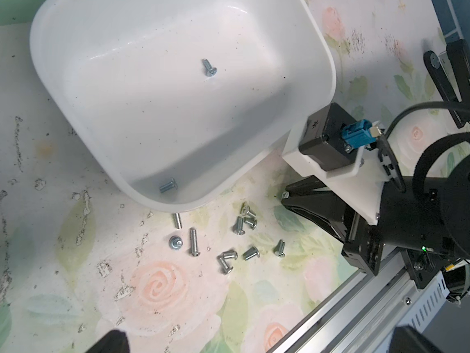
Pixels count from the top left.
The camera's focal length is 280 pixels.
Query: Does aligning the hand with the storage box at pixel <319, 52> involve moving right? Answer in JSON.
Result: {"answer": true}
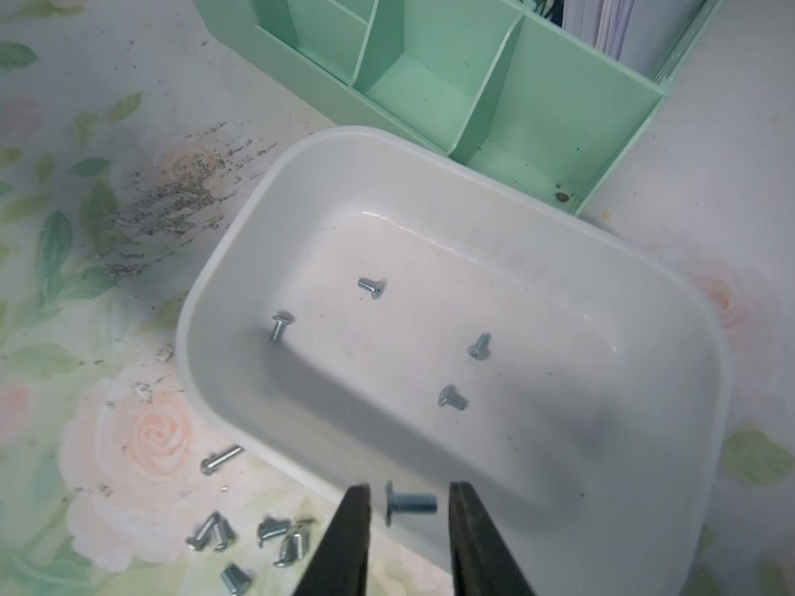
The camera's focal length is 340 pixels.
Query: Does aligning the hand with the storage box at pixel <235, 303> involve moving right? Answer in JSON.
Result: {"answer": false}
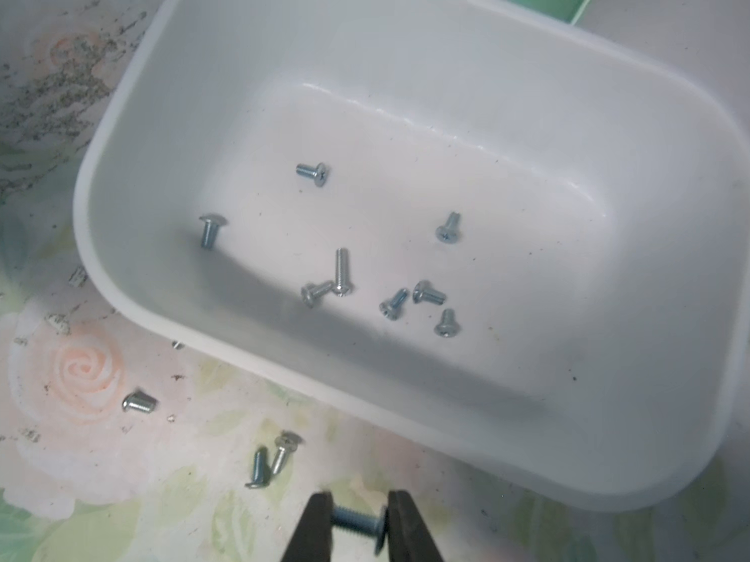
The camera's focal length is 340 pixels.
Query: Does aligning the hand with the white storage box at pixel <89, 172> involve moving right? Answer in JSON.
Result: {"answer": false}
